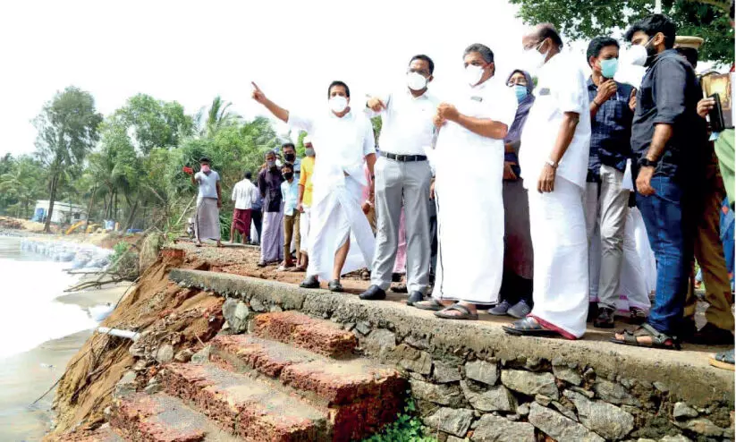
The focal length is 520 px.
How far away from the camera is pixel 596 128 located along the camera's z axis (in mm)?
3506

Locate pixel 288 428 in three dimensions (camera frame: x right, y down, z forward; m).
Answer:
(-0.44, 1.13, 2.84)

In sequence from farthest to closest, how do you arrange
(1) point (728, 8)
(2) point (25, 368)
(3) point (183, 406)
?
1. (2) point (25, 368)
2. (3) point (183, 406)
3. (1) point (728, 8)

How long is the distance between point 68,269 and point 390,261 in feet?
70.7

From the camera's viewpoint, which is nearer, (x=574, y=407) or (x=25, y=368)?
(x=574, y=407)

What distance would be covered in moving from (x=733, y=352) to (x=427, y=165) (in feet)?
7.77

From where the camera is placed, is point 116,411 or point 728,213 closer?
point 728,213

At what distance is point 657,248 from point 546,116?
0.95 metres

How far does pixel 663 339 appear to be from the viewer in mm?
2582

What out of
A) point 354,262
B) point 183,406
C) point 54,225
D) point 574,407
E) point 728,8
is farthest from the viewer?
point 54,225

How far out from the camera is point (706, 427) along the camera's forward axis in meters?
2.18

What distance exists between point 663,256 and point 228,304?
3904 millimetres

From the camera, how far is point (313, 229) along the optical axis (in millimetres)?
4727

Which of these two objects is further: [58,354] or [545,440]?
[58,354]

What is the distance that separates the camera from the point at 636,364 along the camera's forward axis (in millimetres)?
2383

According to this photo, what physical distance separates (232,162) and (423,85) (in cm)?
2057

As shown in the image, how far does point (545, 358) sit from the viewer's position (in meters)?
2.73

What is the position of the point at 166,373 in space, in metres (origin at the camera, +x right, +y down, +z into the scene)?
(-1.57, 1.19, 4.06)

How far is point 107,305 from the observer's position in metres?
12.9

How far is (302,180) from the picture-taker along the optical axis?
250 inches

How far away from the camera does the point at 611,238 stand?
3.45m

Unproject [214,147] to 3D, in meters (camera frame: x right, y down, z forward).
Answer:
(-6.80, -3.26, 22.94)

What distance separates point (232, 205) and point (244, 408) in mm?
18837
